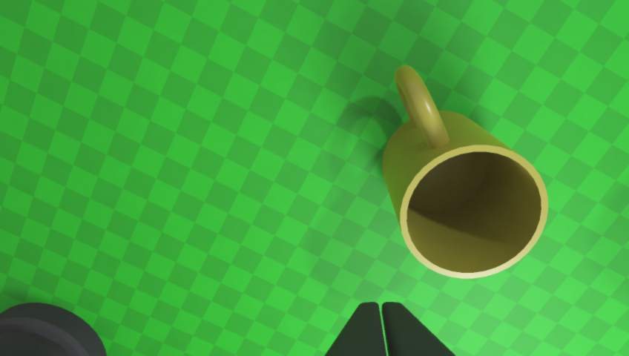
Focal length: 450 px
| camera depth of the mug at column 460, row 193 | 28.0cm |
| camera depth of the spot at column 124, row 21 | 25.8cm |
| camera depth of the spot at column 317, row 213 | 29.3cm |
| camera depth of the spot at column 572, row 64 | 25.6cm |
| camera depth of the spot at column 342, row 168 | 28.2cm |
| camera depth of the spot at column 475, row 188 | 27.9cm |
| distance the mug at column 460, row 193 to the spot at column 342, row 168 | 7.5cm |
